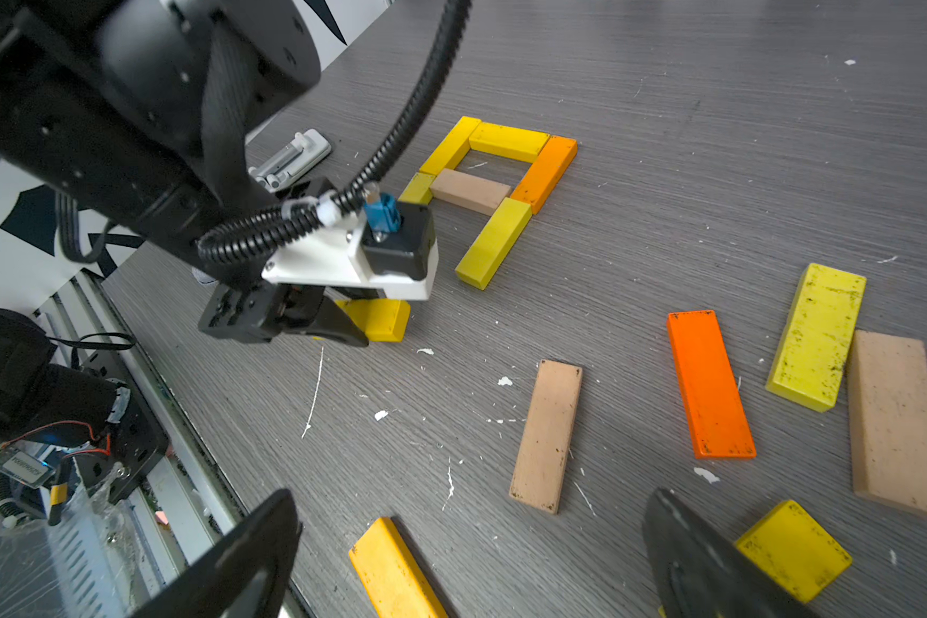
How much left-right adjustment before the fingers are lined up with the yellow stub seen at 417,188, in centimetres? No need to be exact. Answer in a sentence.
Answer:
Lining my fingers up with the yellow stub seen at 417,188 takes a sideways move of 7 centimetres to the left.
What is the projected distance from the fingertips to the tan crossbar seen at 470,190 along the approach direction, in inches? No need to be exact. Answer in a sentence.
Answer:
In the pointing direction, the distance still to close between the jaws and the tan crossbar seen at 470,190 is 12 inches.
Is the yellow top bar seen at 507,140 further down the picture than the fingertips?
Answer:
No.
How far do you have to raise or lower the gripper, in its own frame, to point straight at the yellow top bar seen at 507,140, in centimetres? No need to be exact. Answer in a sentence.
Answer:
For the arm to point straight at the yellow top bar seen at 507,140, its up/down shift in the gripper's frame is 6 centimetres up.
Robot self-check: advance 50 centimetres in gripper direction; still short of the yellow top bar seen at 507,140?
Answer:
No
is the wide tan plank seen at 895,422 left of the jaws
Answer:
No
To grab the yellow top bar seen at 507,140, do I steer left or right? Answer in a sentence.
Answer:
The yellow top bar seen at 507,140 is positioned to the gripper's right.
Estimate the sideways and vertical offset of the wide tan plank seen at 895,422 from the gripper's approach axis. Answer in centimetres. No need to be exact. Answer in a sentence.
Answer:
In the gripper's own frame, pointing the fingers straight at the wide tan plank seen at 895,422 calls for a shift of 22 centimetres to the right and 5 centimetres down.
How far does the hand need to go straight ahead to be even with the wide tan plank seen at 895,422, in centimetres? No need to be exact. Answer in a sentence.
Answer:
Depth-wise, along the approach, the wide tan plank seen at 895,422 lies in front of the fingers by 8 centimetres.
